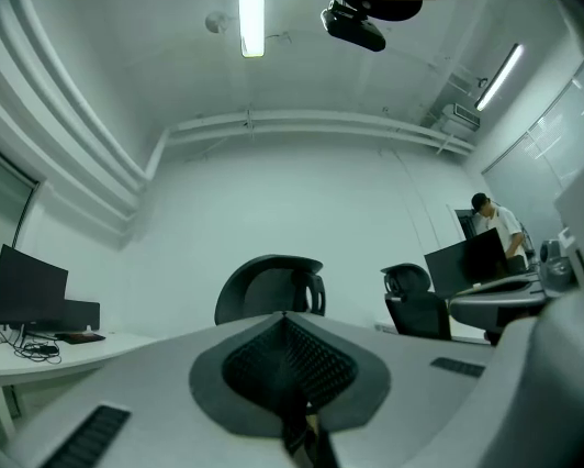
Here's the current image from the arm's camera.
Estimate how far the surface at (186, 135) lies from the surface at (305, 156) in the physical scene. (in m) 1.44 m.
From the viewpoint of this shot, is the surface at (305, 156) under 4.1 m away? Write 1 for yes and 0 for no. 1
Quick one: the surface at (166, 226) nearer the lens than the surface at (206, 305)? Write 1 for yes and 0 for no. 0
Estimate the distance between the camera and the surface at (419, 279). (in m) 0.67 m.
